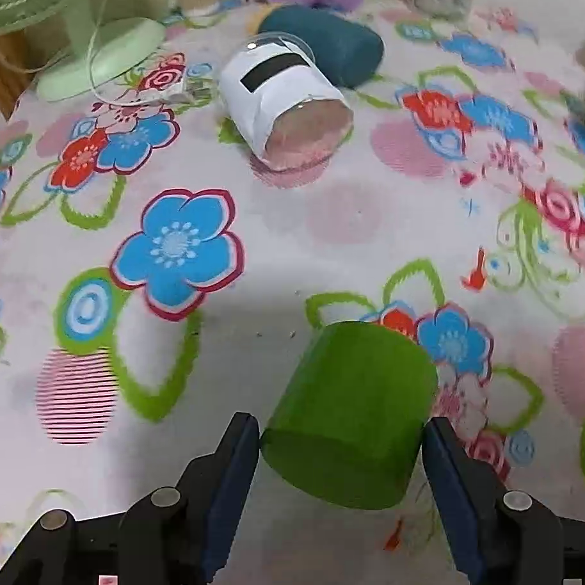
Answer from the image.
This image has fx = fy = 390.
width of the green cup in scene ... 4 cm
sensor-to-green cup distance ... 10 cm
